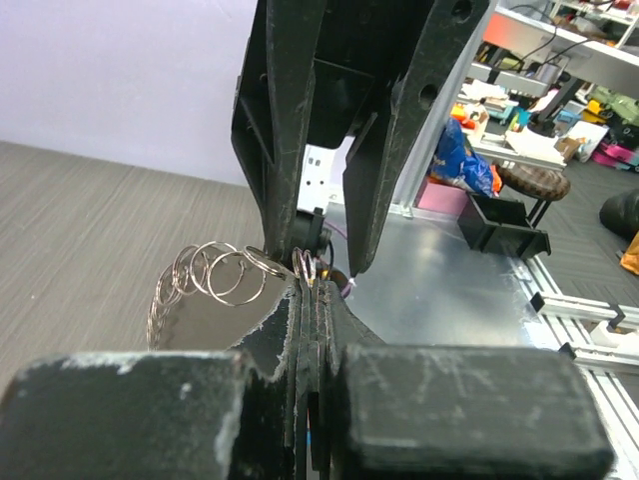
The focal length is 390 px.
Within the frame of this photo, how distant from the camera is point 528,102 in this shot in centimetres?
122.8

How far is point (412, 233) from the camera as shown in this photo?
82.7cm

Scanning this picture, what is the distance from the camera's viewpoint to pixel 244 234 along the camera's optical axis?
0.713 m

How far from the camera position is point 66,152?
81.2 cm

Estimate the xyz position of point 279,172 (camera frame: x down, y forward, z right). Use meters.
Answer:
(-0.027, 0.153, -0.016)

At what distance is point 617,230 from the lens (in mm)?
2880

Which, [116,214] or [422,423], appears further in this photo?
[116,214]

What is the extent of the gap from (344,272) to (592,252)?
2641 millimetres

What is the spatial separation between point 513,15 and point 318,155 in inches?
22.65

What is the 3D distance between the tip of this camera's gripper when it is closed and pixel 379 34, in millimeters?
111

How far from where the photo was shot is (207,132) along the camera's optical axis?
798 mm

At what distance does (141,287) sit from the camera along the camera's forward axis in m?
0.570

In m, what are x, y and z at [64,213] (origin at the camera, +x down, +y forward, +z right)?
(-0.048, 0.654, -0.432)

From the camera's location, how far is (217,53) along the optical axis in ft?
2.322

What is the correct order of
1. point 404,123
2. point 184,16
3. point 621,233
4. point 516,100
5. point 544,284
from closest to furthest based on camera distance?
1. point 404,123
2. point 184,16
3. point 544,284
4. point 516,100
5. point 621,233

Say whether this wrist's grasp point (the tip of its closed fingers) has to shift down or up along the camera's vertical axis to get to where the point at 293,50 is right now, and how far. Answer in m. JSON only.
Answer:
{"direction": "up", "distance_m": 0.088}

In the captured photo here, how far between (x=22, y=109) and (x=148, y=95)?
0.259 meters

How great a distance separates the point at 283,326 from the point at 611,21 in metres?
5.833

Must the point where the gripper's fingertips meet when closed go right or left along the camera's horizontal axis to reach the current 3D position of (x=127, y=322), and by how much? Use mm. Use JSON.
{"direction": "left", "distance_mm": 255}

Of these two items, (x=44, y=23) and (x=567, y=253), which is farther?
(x=567, y=253)

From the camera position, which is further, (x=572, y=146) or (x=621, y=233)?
(x=572, y=146)

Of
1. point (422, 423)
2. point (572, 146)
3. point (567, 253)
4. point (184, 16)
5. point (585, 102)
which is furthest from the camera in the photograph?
point (585, 102)

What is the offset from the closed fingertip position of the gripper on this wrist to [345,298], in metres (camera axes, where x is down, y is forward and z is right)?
(0.074, 0.491, 0.045)

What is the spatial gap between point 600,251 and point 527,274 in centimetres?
239.0

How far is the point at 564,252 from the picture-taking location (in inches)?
99.89

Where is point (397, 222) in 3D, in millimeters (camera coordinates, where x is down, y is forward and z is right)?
(-42, 847, 167)

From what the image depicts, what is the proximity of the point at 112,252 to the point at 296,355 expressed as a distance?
2.021ft
